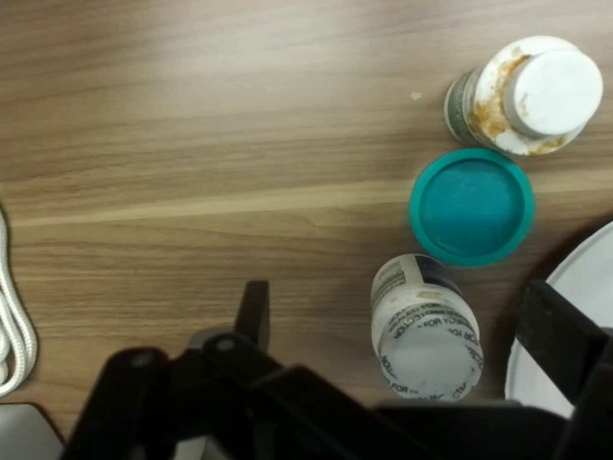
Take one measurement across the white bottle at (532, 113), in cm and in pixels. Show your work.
Real size ≈ 4.1 cm
Opposite edges: (494, 55), (556, 149)
Size in pixels = sqrt((556 - 494)^2 + (149 - 55)^2) = 113 px
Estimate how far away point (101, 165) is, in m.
0.275
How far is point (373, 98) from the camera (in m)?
0.247
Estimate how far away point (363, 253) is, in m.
0.264
